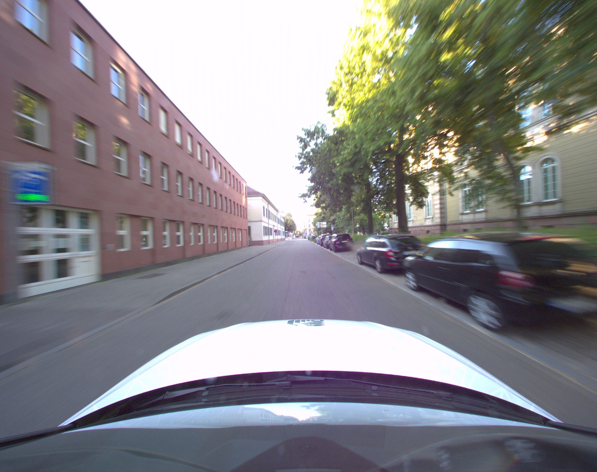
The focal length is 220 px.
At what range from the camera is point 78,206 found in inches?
283

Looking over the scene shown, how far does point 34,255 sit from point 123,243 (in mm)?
3468

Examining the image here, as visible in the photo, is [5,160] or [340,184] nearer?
[5,160]

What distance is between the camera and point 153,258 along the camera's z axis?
11027 millimetres

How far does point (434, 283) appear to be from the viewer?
489 centimetres

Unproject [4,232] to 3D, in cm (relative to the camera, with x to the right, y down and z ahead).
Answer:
(-714, -6, 535)

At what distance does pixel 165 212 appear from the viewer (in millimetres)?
12028

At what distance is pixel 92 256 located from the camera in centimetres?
788

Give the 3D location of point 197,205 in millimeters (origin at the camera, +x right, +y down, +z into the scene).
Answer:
(-7526, -2083, 15935)

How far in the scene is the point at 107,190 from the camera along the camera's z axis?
8.35 meters

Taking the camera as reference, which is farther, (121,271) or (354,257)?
(354,257)

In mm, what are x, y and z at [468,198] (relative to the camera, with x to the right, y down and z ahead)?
(5172, -1116, 6971)

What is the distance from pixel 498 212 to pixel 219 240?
1026 inches

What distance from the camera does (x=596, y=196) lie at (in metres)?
14.1

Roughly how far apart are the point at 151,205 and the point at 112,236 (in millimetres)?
2771

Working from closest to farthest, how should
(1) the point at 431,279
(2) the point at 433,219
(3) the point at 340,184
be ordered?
(1) the point at 431,279, (3) the point at 340,184, (2) the point at 433,219

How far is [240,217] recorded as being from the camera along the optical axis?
2839cm

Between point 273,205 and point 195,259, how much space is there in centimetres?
3570

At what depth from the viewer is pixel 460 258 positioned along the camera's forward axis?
164 inches

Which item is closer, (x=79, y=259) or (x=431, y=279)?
(x=431, y=279)

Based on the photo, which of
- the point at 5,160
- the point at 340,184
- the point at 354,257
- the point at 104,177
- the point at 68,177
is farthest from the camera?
the point at 354,257

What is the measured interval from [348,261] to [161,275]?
9426 mm

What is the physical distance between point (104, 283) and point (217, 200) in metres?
13.3
